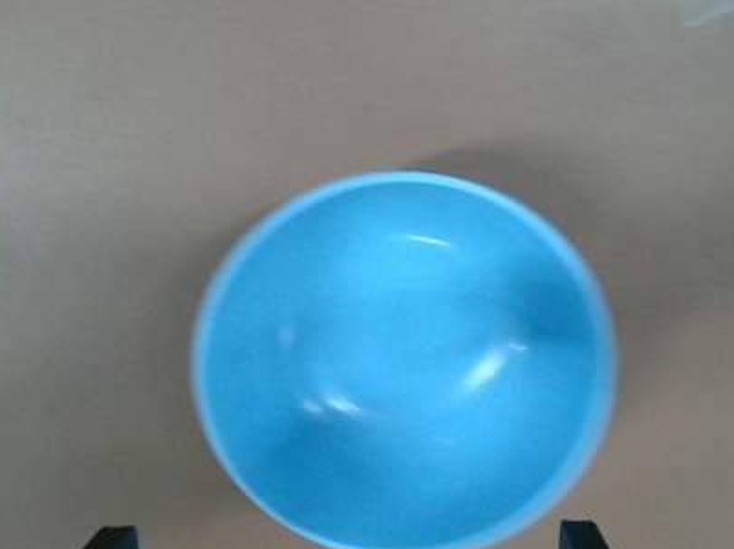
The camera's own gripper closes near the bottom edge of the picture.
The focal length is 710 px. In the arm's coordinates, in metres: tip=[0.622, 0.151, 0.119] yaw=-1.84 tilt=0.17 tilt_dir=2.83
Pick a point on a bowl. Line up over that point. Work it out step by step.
Bowl: at (405, 361)
Going straight down, the gripper lands at: (372, 358)
Gap right in the picture ≈ 0.013 m
Gap up in the picture ≈ -0.002 m
Picture right, in the arm's axes = (cos(yaw), sin(yaw)) = (cos(-1.84), sin(-1.84)) = (-0.266, -0.964)
Picture up, in the arm's axes = (-sin(yaw), cos(yaw)) = (0.964, -0.266)
Move = gap right · picture right + gap up · picture up = 0.013 · (-0.266, -0.964) + (-0.002) · (0.964, -0.266) = (-0.005, -0.012) m
New position = tip + move = (0.622, 0.151) + (-0.005, -0.012) = (0.617, 0.139) m
Distance to move = √((-0.005)² + (-0.012)²) = 0.013 m
Lined up before the move (within 0.02 m)? 0.013 < 0.02, so yes
